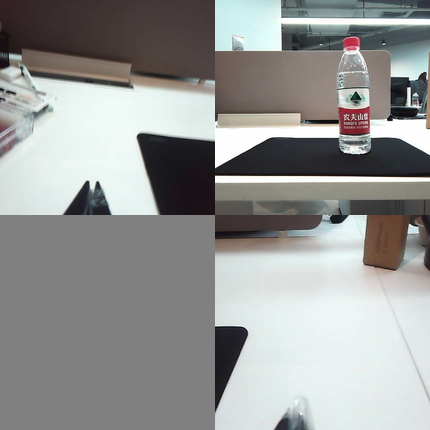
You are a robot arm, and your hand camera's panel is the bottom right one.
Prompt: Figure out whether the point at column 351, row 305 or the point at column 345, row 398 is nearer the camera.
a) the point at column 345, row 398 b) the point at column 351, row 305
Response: a) the point at column 345, row 398

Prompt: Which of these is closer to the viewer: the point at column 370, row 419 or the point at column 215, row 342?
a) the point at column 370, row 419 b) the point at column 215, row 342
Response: a) the point at column 370, row 419

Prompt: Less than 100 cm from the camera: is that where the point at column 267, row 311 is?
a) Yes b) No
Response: a) Yes

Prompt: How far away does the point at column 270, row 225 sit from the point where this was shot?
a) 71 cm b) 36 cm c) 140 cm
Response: a) 71 cm

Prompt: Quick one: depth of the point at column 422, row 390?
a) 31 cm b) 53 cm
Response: a) 31 cm

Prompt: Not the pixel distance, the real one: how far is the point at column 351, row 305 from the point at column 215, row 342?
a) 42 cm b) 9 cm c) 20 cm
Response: c) 20 cm

